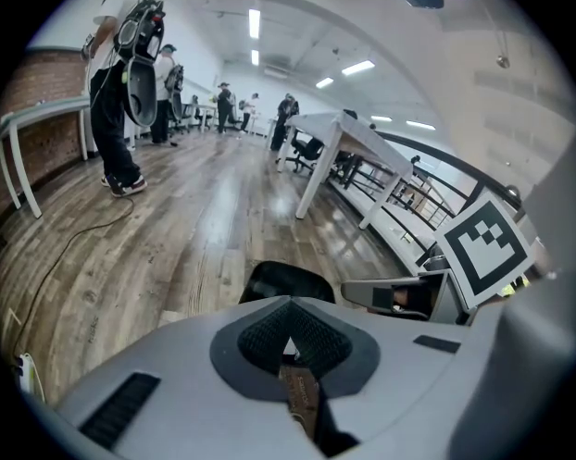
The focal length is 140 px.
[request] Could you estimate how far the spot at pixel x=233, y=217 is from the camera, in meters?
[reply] 0.820 m.
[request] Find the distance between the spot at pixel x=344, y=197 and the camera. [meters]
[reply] I'd estimate 1.751 m.
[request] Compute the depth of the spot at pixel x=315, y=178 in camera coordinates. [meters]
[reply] 0.855 m.
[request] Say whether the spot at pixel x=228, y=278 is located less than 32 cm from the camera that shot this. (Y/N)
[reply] N
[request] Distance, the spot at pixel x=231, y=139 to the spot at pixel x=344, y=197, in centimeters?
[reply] approx 291.6 cm
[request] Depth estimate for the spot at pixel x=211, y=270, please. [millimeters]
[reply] I'd estimate 529 mm.
